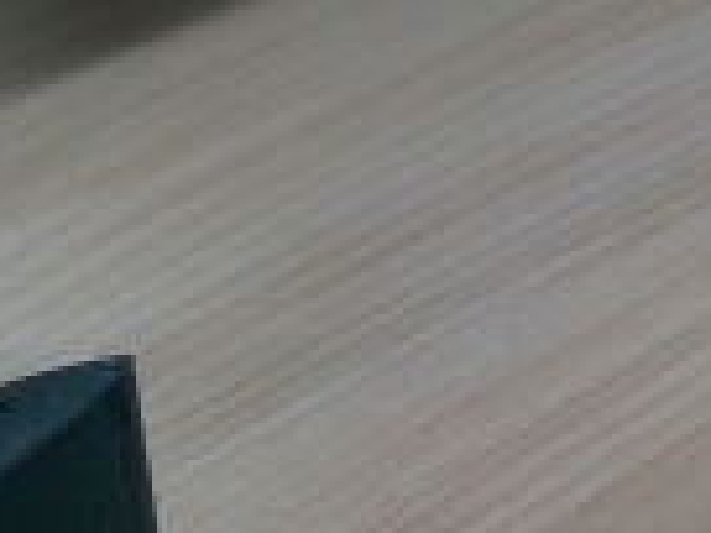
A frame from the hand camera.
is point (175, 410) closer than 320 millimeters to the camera Yes
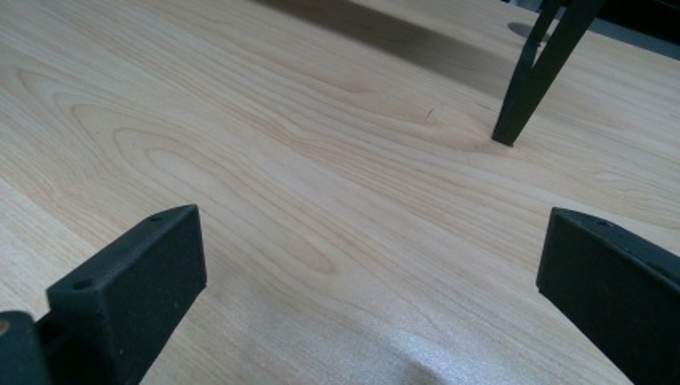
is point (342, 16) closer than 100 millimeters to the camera No
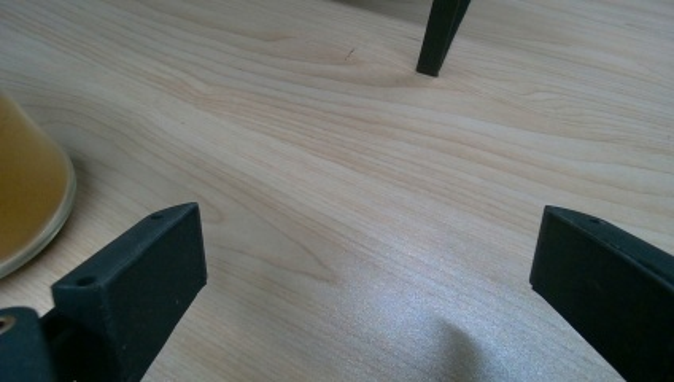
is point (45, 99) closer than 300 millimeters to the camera Yes
